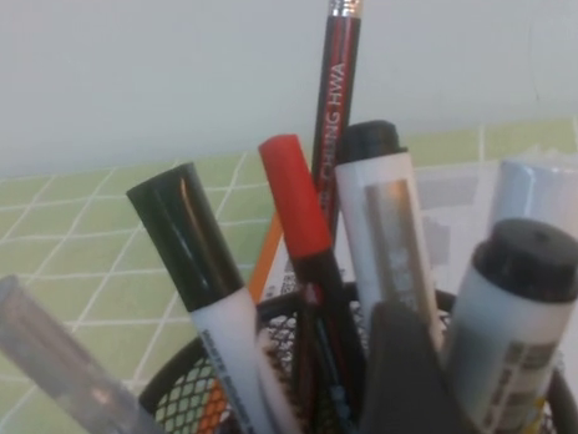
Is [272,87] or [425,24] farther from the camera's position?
[272,87]

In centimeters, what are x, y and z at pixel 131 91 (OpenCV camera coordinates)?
(-10.5, -8.3, 49.5)

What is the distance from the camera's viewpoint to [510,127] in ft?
1.487

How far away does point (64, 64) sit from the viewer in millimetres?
494

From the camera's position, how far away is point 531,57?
437 millimetres

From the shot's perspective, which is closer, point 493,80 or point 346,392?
point 346,392

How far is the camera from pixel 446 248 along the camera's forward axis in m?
0.340

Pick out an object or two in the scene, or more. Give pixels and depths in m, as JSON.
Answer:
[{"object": "white marker", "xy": [520, 323], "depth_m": 0.116}]

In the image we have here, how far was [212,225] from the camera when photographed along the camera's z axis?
17.0 centimetres

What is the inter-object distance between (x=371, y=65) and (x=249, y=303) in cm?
31.3

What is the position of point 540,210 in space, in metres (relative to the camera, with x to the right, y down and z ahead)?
(0.041, -0.001, 0.129)

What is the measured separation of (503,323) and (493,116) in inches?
14.32

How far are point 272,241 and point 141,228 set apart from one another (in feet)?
0.346

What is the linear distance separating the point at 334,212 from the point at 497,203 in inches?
1.99

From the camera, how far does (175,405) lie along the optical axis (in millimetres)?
187

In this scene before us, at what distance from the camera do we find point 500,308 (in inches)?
4.59

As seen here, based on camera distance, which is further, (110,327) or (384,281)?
(110,327)

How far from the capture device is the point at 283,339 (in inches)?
7.36
